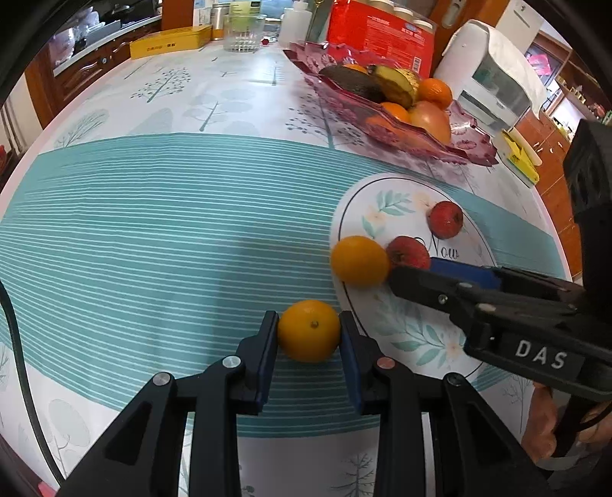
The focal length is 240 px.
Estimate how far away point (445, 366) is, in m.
0.140
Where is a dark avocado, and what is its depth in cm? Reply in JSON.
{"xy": [351, 80], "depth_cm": 19.2}
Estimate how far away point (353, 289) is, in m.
0.151
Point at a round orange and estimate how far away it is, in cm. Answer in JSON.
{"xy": [309, 327], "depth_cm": 10.0}
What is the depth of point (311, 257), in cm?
15.4
